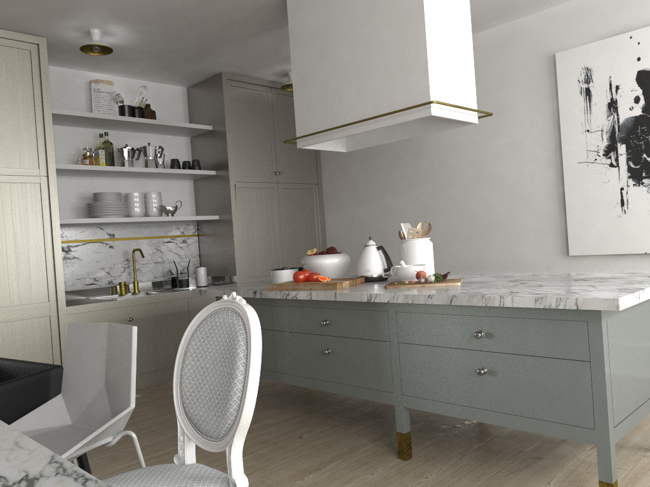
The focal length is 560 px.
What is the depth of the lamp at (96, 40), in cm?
354.3
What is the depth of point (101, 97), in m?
4.254
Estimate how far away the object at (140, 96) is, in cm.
433.9
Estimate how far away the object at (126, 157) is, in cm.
419.1
